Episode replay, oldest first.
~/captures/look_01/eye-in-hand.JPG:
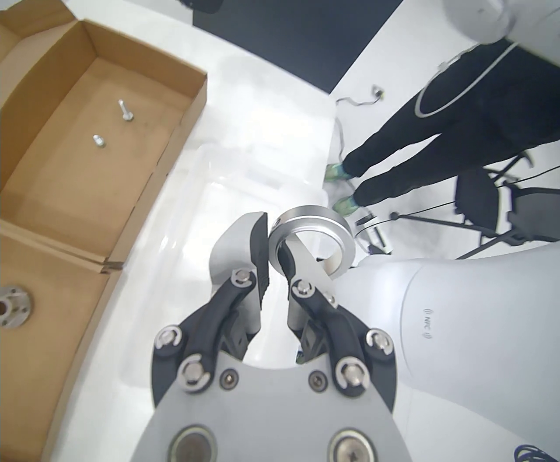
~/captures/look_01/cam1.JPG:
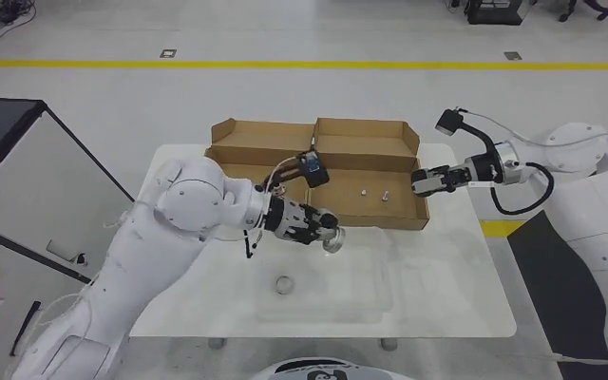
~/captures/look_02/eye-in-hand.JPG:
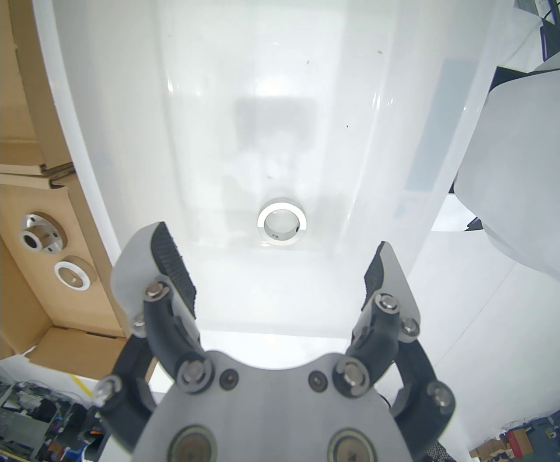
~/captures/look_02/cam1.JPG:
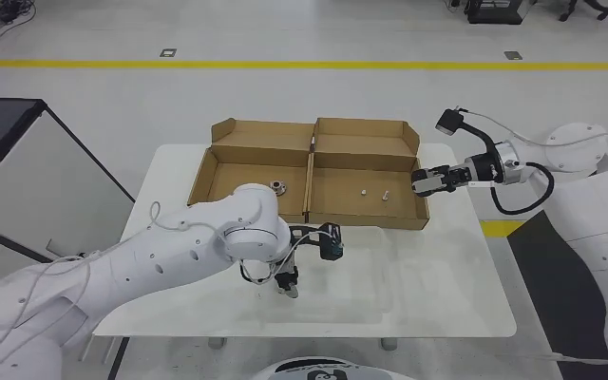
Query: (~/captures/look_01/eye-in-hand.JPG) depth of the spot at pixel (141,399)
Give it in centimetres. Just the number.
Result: 27.7
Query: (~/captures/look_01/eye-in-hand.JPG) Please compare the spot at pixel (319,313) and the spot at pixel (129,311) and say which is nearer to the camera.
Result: spot at pixel (319,313)
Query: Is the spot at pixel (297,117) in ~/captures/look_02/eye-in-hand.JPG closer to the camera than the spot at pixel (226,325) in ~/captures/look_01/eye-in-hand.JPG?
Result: Nope
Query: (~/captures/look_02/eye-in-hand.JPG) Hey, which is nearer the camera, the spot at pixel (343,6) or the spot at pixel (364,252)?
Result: spot at pixel (343,6)
